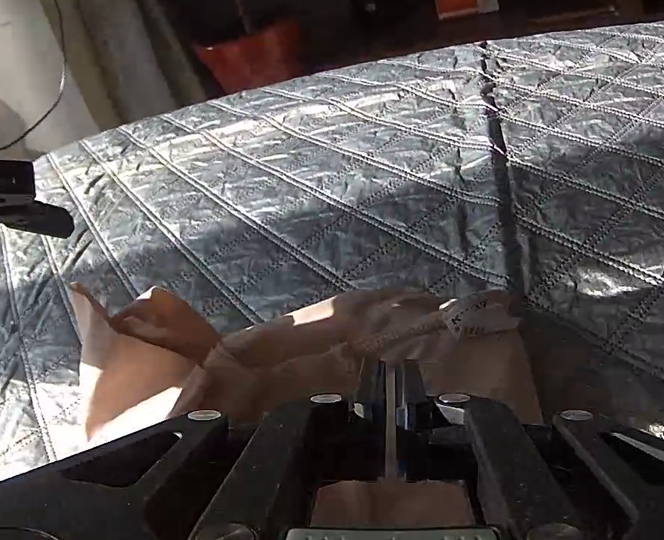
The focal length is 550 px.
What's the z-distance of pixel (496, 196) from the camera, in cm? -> approximately 33.6 centimeters
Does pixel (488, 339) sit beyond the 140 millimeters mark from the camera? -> yes
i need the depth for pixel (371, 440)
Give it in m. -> approximately 0.099 meters
